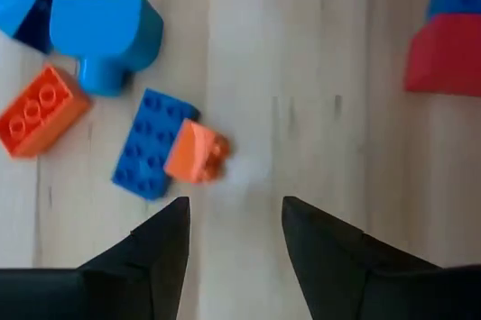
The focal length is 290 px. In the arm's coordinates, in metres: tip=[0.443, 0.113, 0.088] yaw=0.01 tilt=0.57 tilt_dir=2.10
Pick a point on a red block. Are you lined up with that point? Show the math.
Red block: pixel (451, 58)
Spot straight below the gripper: (262, 206)
Error right in the picture ≈ 0.093 m
Error up in the picture ≈ 0.069 m
Picture right, in the arm's axes = (cos(yaw), sin(yaw)) = (cos(0.01), sin(0.01)) = (1.000, 0.010)
Picture up, in the arm's axes = (-sin(yaw), cos(yaw)) = (-0.010, 1.000)
Move = error right × picture right + error up × picture up = 0.093 × (1.000, 0.010) + 0.069 × (-0.010, 1.000) = (0.092, 0.070) m
Target = tip + move = (0.443, 0.113) + (0.092, 0.070) = (0.535, 0.183) m
Length of the move = √(0.092² + 0.070²) = 0.116 m
Lined up (within 0.02 m)? 0.116 ≥ 0.02, so no
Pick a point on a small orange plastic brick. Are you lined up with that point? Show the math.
Small orange plastic brick: pixel (52, 103)
Spot straight below the gripper: (262, 206)
Error right in the picture ≈ -0.132 m
Error up in the picture ≈ 0.068 m
Picture right, in the arm's axes = (cos(yaw), sin(yaw)) = (cos(0.01), sin(0.01)) = (1.000, 0.010)
Picture up, in the arm's axes = (-sin(yaw), cos(yaw)) = (-0.010, 1.000)
Move = error right × picture right + error up × picture up = -0.132 × (1.000, 0.010) + 0.068 × (-0.010, 1.000) = (-0.133, 0.067) m
Target = tip + move = (0.443, 0.113) + (-0.133, 0.067) = (0.310, 0.180) m
Length of the move = √((-0.133)² + 0.067²) = 0.149 m
Lined up (within 0.02 m)? 0.149 ≥ 0.02, so no
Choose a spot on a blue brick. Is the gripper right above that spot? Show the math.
Blue brick: pixel (140, 176)
Spot straight below the gripper: (262, 206)
Error right in the picture ≈ -0.070 m
Error up in the picture ≈ 0.019 m
Picture right, in the arm's axes = (cos(yaw), sin(yaw)) = (cos(0.01), sin(0.01)) = (1.000, 0.010)
Picture up, in the arm's axes = (-sin(yaw), cos(yaw)) = (-0.010, 1.000)
Move = error right × picture right + error up × picture up = -0.070 × (1.000, 0.010) + 0.019 × (-0.010, 1.000) = (-0.070, 0.018) m
Target = tip + move = (0.443, 0.113) + (-0.070, 0.018) = (0.373, 0.131) m
Length of the move = √((-0.070)² + 0.018²) = 0.072 m
Lined up (within 0.02 m)? 0.072 ≥ 0.02, so no
